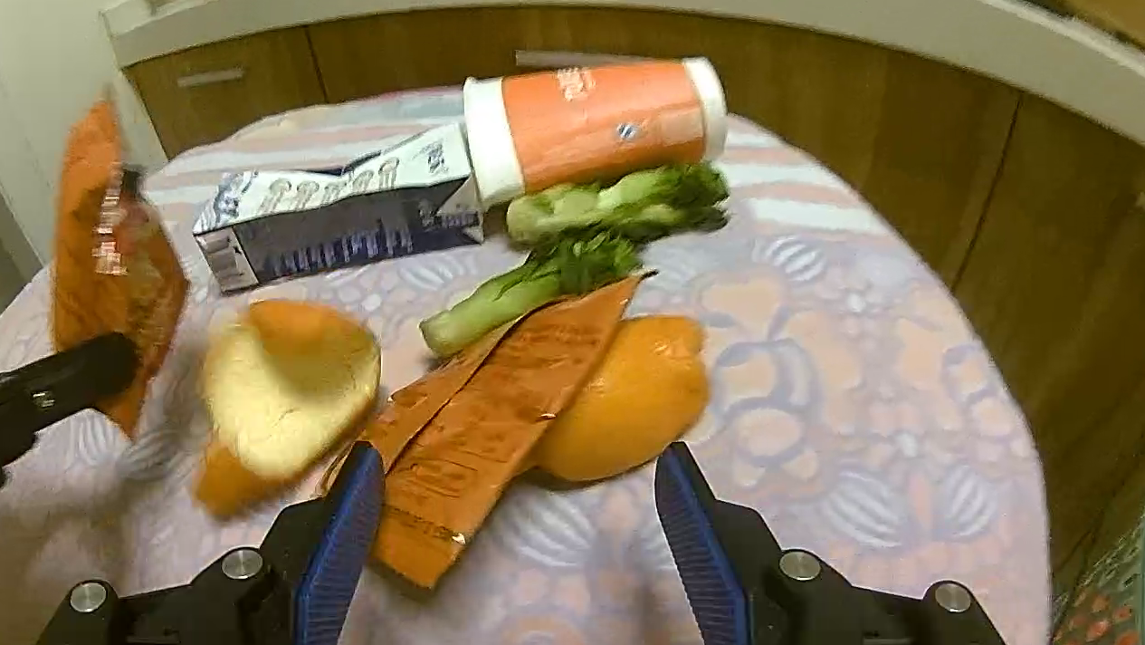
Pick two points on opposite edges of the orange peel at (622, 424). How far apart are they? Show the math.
Actual size ≈ 6.0 cm
Edges: (584, 483), (693, 320)
Apparent size = √((693 − 584)² + (483 − 320)²) = 196 px
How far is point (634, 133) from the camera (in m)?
0.229
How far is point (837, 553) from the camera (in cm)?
13.3
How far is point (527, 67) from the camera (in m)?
0.399
